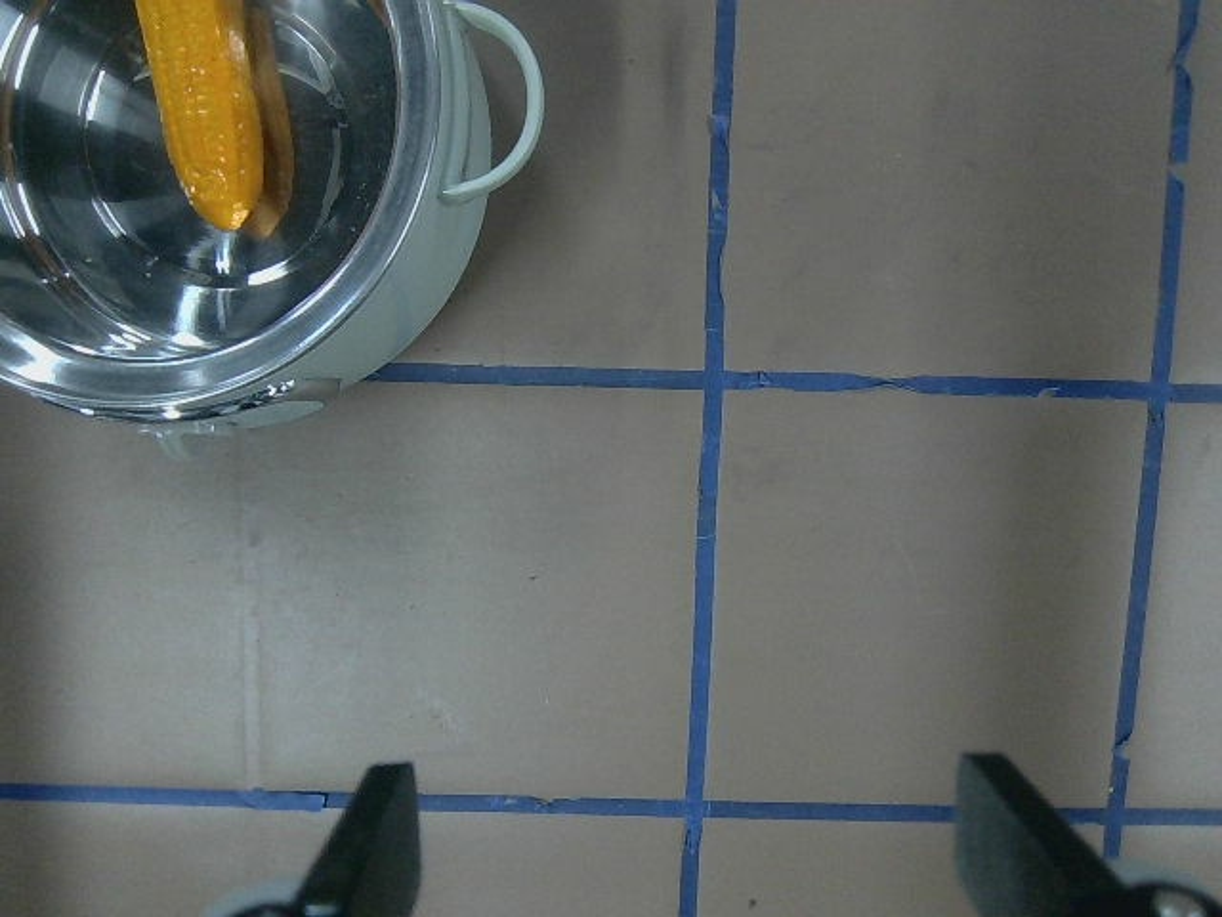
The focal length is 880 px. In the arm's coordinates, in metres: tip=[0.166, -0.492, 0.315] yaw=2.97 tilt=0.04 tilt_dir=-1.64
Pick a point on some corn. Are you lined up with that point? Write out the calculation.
Corn: at (193, 37)
Where the gripper would land: (643, 536)
Error right in the picture ≈ -0.185 m
Error up in the picture ≈ 0.223 m
Picture right, in the arm's axes = (cos(yaw), sin(yaw)) = (cos(2.97), sin(2.97)) = (-0.985, 0.171)
Picture up, in the arm's axes = (-sin(yaw), cos(yaw)) = (-0.171, -0.985)
Move = error right × picture right + error up × picture up = -0.185 × (-0.985, 0.171) + 0.223 × (-0.171, -0.985) = (0.144, -0.251) m
New position = tip + move = (0.166, -0.492) + (0.144, -0.251) = (0.310, -0.743) m
Distance to move = √(0.144² + (-0.251)²) = 0.289 m
Lined up (within 0.02 m)? 0.289 ≥ 0.02, so no
